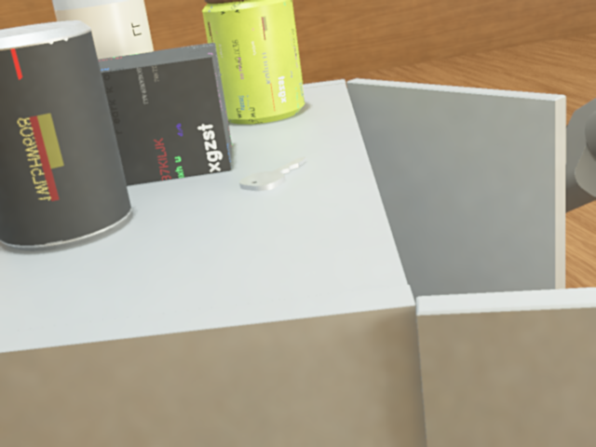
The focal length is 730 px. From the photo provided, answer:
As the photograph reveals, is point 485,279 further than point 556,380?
Yes

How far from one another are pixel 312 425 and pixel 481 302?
8.6 centimetres

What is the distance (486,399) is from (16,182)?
0.25 meters

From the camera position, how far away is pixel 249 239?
1.202ft

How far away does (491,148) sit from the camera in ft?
1.99

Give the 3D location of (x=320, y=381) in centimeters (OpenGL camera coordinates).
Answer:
(0.9, -6.3, -29.4)

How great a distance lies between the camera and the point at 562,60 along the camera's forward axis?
2.74 metres

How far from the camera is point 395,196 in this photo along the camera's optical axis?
71.6cm

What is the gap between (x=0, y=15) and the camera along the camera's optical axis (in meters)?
2.67

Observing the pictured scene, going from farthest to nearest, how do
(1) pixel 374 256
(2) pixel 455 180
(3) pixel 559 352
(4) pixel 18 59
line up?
(2) pixel 455 180
(4) pixel 18 59
(1) pixel 374 256
(3) pixel 559 352

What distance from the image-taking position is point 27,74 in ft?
1.16

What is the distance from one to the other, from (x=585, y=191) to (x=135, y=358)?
55.6 centimetres

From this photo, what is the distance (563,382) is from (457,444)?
5.0 cm

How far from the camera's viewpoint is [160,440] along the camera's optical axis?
304 mm

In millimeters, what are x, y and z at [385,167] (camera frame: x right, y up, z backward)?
(85, 55, -713)

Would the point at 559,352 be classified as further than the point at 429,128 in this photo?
No

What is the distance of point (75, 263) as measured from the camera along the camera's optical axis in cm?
36.7
